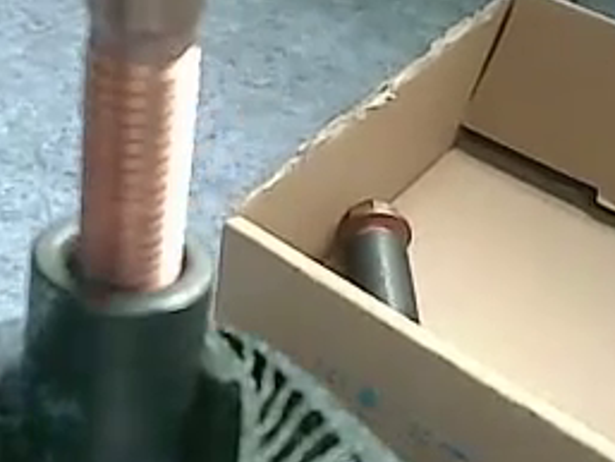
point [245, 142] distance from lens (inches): 14.1
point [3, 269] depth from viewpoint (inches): 11.8
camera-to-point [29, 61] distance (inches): 14.8
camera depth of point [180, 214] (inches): 3.9
